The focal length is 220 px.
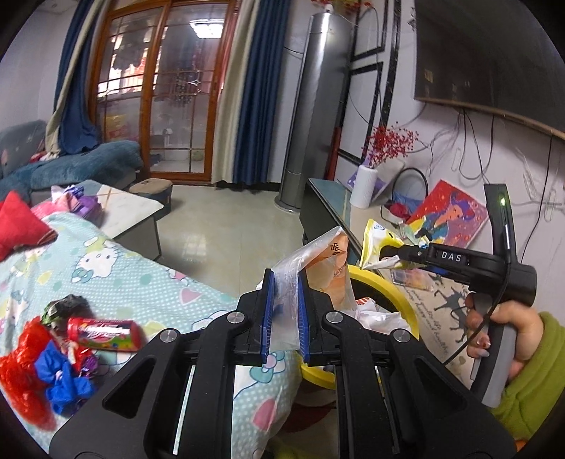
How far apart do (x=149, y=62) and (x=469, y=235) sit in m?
2.845

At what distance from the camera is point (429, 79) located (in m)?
0.631

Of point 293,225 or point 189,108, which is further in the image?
point 189,108

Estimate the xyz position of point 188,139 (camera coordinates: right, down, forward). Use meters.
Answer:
(-1.015, -0.918, 2.064)

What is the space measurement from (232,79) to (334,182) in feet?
4.147

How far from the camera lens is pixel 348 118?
1642mm

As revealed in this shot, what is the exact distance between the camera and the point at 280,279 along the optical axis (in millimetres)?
116

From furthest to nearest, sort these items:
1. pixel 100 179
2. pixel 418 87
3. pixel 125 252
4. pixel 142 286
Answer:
pixel 100 179 > pixel 418 87 > pixel 125 252 > pixel 142 286

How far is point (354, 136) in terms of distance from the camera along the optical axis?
1.542m

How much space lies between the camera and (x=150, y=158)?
2.079 metres

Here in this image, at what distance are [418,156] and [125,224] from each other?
1.274 m

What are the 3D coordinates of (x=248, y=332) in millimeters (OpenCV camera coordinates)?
(-12, 39, 71)

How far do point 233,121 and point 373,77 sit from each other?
1.215 metres

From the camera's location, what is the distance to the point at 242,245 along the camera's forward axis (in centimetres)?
135.2

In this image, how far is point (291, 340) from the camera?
10.5cm

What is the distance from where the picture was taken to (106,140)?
1803 mm

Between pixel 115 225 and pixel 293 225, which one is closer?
pixel 115 225
